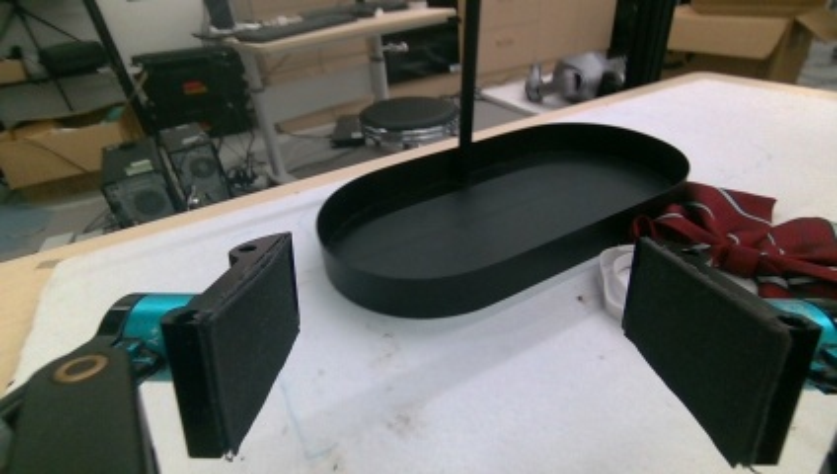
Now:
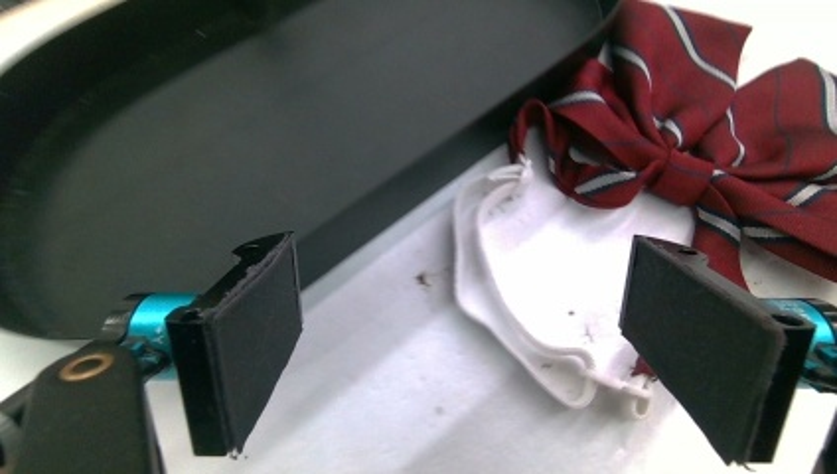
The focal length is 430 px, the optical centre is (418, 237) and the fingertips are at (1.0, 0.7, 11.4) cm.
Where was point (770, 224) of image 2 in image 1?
[806, 273]
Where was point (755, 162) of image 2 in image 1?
[790, 254]
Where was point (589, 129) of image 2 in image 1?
[678, 228]
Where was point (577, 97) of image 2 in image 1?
[669, 215]
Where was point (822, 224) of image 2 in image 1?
out of view
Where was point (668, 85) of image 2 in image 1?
[725, 220]
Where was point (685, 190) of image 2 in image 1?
[745, 262]
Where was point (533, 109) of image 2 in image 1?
[642, 220]
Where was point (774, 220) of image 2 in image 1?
[809, 271]
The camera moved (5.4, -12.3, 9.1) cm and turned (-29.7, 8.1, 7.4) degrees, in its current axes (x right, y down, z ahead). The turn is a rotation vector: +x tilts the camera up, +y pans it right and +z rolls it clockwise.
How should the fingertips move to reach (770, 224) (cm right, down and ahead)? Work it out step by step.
Match in image 1: (806, 273)
Lens distortion: small
Without the rotation = (806, 273) rotated by (29.7, -8.1, -7.4) degrees = (733, -3)
Disparity in y = -3 − 224 = -227 px
Pixels from centre = -3 − 237 = -240 px
Depth = (focal length × move down − pixels from centre × move ahead) ÷ disparity = (430 × (-12.3) − (-240) × 9.1) ÷ (-227) = (-5289 − (-2184)) ÷ (-227) = -3105 ÷ (-227) = 13.7 cm
Right of the camera ≈ 11.4 cm
Down from the camera ≈ -0.4 cm
From the fingertips = (right, down, depth) − fingertips = (11.4, -0.4, 13.7) − (1.0, 0.7, 11.4) = (10.4, -1.1, 2.3) cm
Would closing now pinch that exact spot? no
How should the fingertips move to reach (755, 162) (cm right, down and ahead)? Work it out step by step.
Match in image 1: (790, 254)
Lens distortion: small
Without the rotation = (790, 254) rotated by (29.7, -8.1, -7.4) degrees = (723, -24)
Disparity in y = -24 − 162 = -186 px
Pixels from centre = -24 − 237 = -261 px
Depth = (focal length × move down − pixels from centre × move ahead) ÷ disparity = (430 × (-12.3) − (-261) × 9.1) ÷ (-186) = (-5289 − (-2375.1)) ÷ (-186) = -2913.9 ÷ (-186) = 15.7 cm
Right of the camera = (x − centre x) × depth ÷ focal length = (755 − 418) × 15.7 ÷ 430 = 12.3 cm
Down from the camera = (y − centre y) × depth ÷ focal length = (162 − 237) × 15.7 ÷ 430 = -2.7 cm
From the fingertips = (right, down, depth) − fingertips = (12.3, -2.7, 15.7) − (1.0, 0.7, 11.4) = (11.3, -3.4, 4.3) cm
Would closing now pinch that exact spot? no
